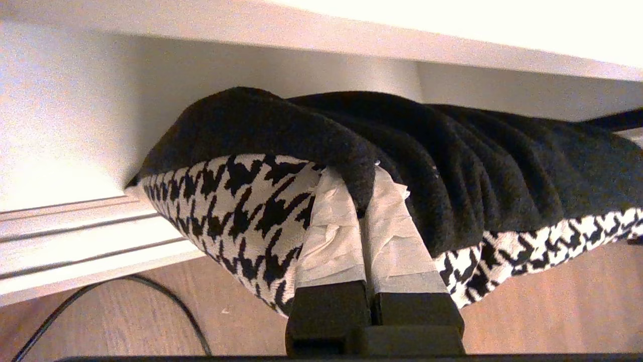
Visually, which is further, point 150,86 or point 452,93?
point 452,93

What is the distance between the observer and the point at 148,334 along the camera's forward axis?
1.620 feet

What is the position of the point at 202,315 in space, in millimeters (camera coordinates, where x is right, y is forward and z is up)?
(-202, 541, -219)

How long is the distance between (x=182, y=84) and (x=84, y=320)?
36.3cm

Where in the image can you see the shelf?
(351, 34)

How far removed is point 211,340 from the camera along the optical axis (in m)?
0.545

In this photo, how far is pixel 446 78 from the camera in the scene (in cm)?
68.7

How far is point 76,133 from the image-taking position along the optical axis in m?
0.411

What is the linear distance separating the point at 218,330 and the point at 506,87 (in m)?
0.663

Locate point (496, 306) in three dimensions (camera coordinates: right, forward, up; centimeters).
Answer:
(55.8, 103.7, -39.0)

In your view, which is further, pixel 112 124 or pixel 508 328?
pixel 508 328

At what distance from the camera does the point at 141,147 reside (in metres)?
0.448

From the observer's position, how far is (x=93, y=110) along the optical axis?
16.58 inches

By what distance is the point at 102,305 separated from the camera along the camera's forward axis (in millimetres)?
466

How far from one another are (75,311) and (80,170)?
7.92 inches

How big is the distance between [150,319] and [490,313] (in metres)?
0.960

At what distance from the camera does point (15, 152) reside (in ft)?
1.250

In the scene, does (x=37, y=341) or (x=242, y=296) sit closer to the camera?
(x=37, y=341)
